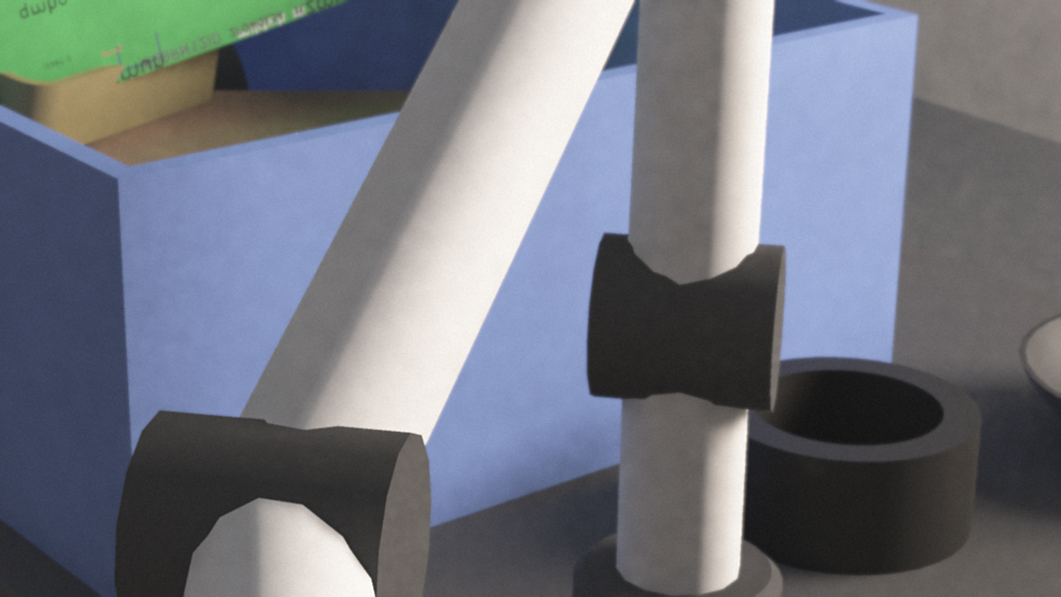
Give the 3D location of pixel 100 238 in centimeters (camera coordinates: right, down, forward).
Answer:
(-14.9, -2.1, 79.2)

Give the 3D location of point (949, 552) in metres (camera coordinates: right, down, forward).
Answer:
(0.163, 0.099, 0.893)

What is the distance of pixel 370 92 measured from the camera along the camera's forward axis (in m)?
1.25

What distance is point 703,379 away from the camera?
2.468 feet

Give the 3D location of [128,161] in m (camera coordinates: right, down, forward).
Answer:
(-0.197, -0.067, 1.121)

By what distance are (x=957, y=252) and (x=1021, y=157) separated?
555mm

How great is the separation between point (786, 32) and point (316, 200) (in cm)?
31.8

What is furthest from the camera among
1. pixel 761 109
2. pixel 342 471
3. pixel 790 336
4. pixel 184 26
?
pixel 184 26

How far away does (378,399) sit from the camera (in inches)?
21.32

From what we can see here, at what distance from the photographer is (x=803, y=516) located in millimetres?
874

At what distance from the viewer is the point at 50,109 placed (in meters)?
1.11

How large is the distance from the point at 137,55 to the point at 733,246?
0.49m

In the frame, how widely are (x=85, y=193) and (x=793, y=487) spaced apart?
0.942 feet

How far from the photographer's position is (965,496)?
2.927 feet

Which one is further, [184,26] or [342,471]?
[184,26]

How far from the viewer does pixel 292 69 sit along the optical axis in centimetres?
140.1

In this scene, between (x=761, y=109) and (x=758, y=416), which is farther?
(x=758, y=416)

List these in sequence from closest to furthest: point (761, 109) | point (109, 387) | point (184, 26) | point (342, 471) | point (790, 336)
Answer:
point (342, 471) < point (761, 109) < point (109, 387) < point (790, 336) < point (184, 26)

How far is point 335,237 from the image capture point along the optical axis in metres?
0.58

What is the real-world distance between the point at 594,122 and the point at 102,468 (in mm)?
236

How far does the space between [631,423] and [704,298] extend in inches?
2.19

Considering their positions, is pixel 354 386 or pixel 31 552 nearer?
pixel 354 386

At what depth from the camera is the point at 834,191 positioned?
1.01m
